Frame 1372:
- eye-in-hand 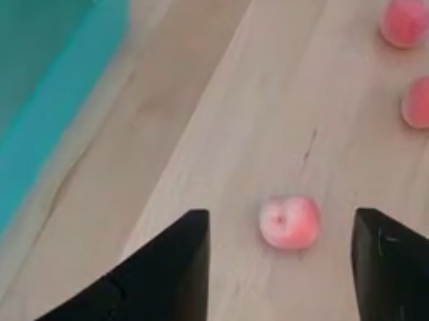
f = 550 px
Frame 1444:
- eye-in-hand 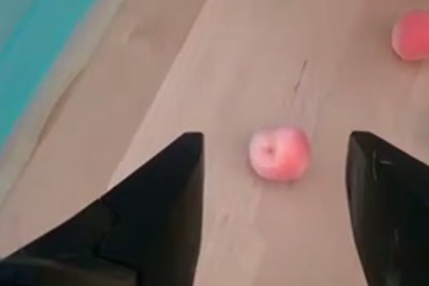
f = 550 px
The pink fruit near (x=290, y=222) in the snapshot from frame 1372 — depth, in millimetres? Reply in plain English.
It's roughly 293 mm from the lens.
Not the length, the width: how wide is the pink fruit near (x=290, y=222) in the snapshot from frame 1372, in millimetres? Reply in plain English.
33 mm
